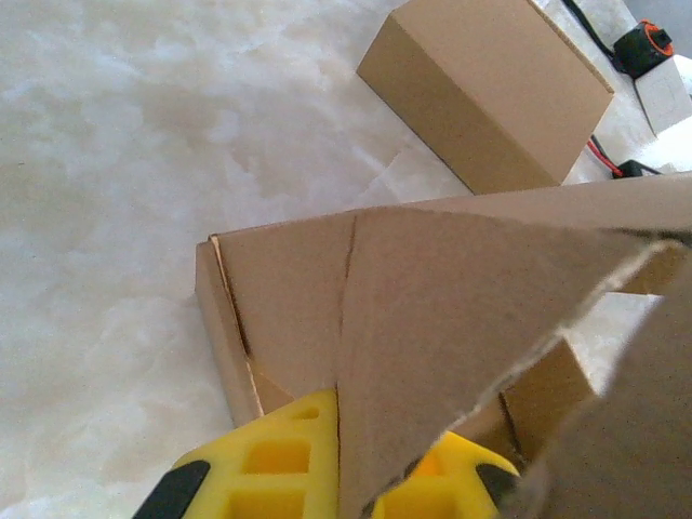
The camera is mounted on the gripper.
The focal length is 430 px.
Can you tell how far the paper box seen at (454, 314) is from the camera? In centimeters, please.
Approximately 5.3 cm.
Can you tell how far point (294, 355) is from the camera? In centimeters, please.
Approximately 11.0 cm.
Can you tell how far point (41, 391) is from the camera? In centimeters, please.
Approximately 16.6 cm.
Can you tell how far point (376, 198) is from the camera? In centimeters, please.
Approximately 26.9 cm.
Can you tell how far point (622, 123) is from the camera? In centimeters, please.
Approximately 44.0 cm.
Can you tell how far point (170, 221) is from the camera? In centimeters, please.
Approximately 21.0 cm.
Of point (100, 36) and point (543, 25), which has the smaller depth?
Point (100, 36).
